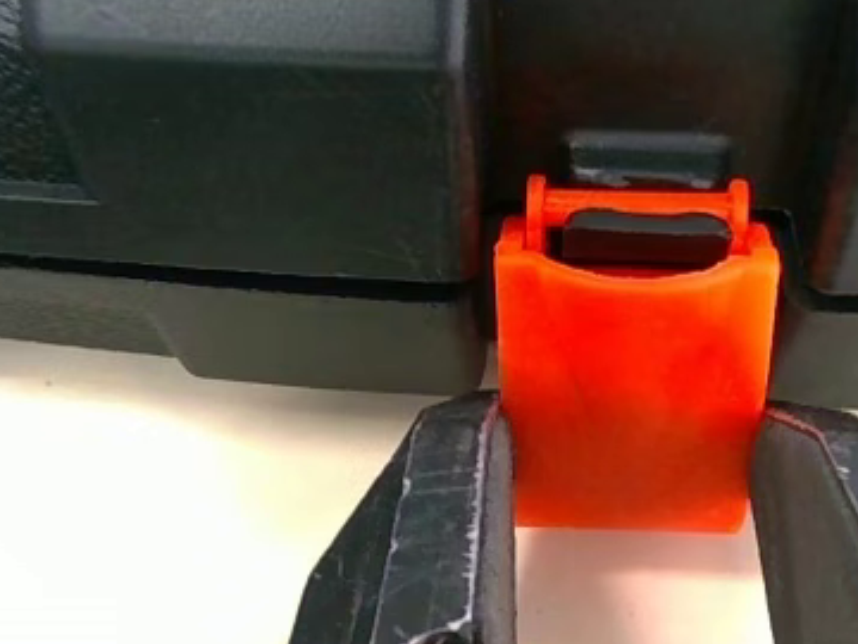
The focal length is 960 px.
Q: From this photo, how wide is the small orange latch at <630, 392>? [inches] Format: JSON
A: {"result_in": 1.1}
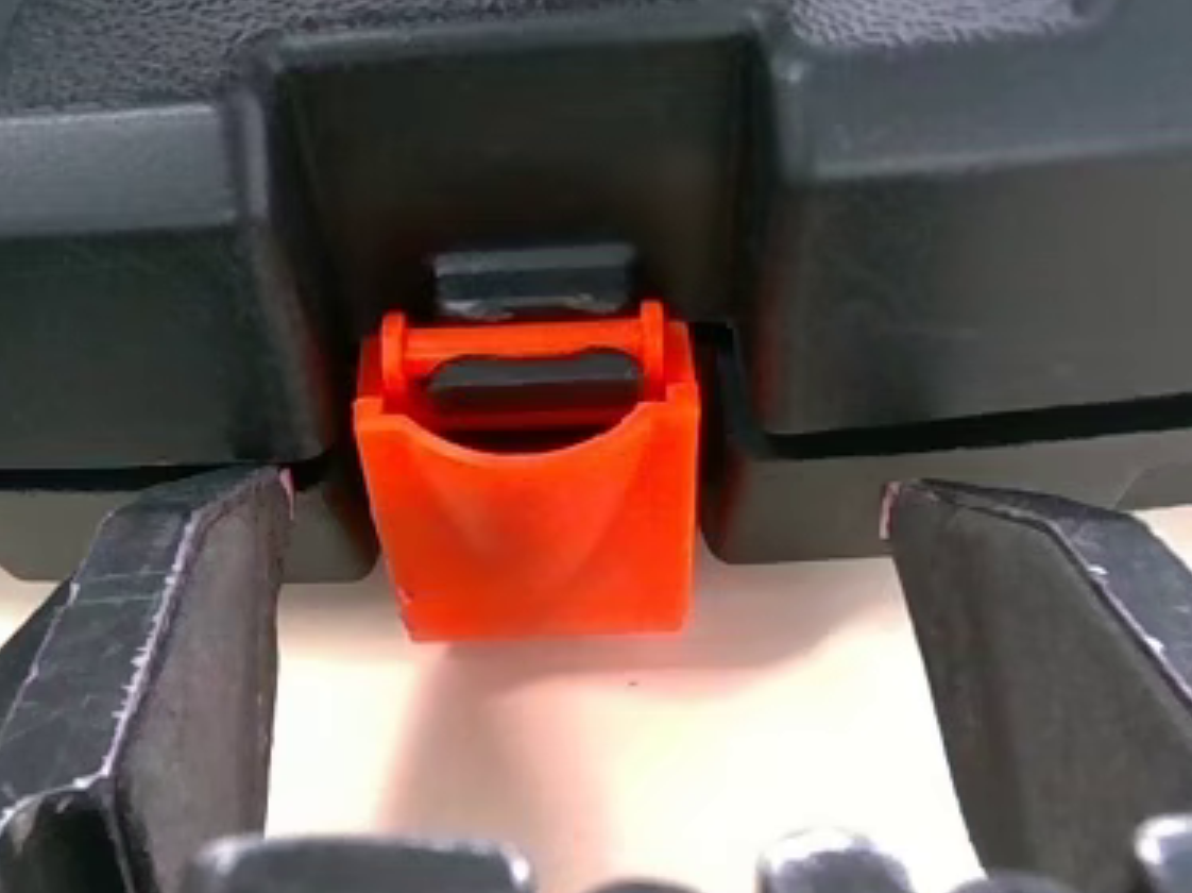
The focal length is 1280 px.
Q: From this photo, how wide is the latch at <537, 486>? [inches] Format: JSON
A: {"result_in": 1.1}
